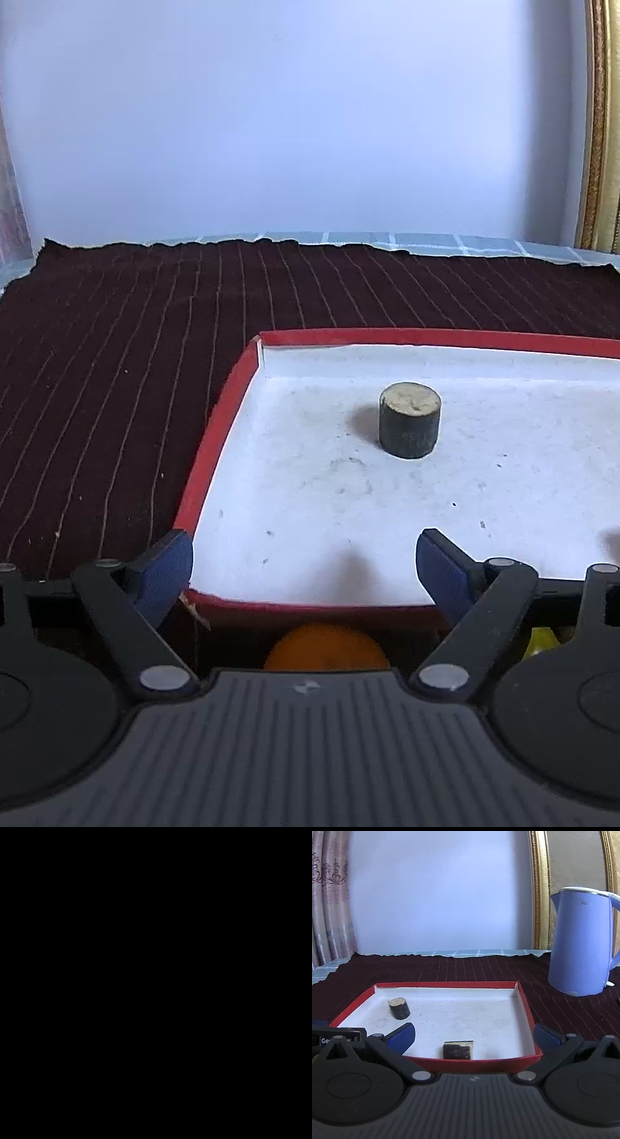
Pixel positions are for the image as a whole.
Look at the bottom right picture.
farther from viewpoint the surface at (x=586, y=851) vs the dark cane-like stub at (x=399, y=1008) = The surface at (x=586, y=851)
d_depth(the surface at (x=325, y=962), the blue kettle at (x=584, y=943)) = 59.0 centimeters
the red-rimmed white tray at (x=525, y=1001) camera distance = 27.5 centimeters
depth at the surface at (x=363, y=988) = 43.7 centimeters
